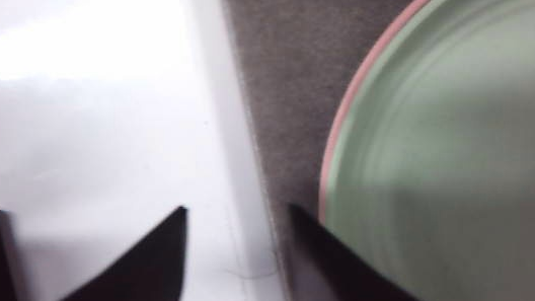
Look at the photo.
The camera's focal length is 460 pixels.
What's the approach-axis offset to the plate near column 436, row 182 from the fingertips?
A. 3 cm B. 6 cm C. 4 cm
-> B
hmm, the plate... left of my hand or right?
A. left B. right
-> B
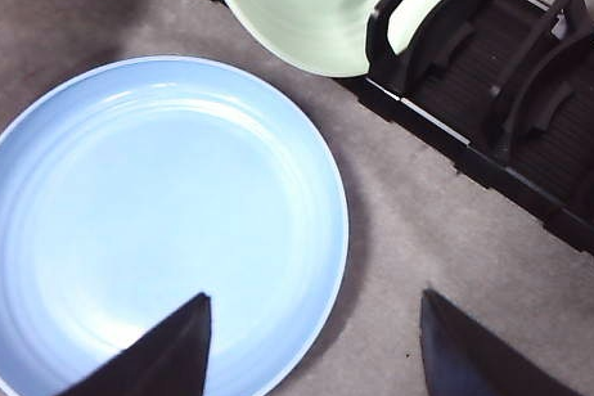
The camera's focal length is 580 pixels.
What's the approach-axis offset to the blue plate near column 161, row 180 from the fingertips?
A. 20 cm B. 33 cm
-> A
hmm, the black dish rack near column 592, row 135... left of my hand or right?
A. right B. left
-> A
